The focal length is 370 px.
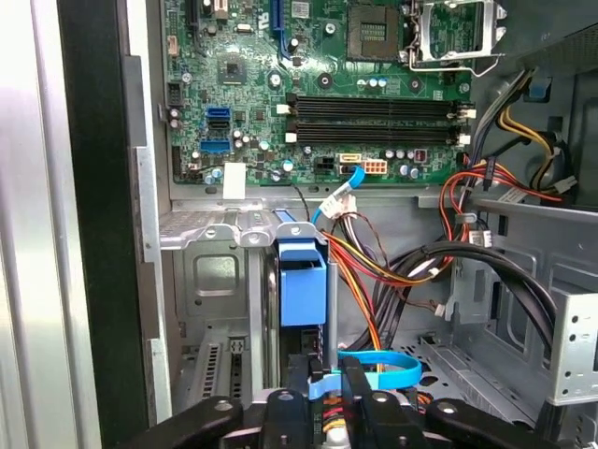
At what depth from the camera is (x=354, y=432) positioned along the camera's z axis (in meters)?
0.115

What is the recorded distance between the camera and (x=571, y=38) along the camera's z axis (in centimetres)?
23.0

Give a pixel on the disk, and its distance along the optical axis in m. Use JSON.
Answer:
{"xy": [301, 292], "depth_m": 0.168}

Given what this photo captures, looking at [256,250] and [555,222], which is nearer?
[256,250]

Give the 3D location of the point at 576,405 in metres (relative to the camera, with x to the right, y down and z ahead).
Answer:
(0.165, 0.105, 0.217)

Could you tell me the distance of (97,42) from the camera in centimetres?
12.5

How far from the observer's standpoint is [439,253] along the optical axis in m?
0.279

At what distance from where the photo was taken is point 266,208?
0.306 meters

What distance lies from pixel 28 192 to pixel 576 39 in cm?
31.0

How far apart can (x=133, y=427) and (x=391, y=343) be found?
235 millimetres

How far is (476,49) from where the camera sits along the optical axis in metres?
0.292

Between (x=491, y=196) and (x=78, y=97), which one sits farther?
(x=491, y=196)

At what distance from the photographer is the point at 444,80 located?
0.999ft

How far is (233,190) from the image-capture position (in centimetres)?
23.4

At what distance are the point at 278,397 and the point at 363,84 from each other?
255 millimetres

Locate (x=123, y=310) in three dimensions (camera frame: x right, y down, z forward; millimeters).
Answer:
(-67, 31, 141)

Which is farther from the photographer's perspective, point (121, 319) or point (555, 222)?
point (555, 222)

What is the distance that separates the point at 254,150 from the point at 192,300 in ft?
0.454
